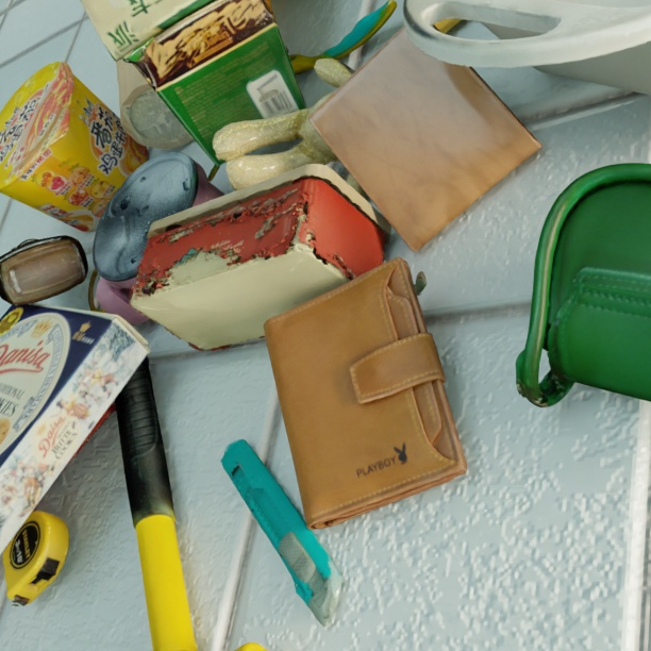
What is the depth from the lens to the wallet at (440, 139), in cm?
61.0
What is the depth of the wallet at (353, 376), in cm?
55.7
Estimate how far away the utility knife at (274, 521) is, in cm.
58.3
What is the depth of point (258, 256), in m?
0.61
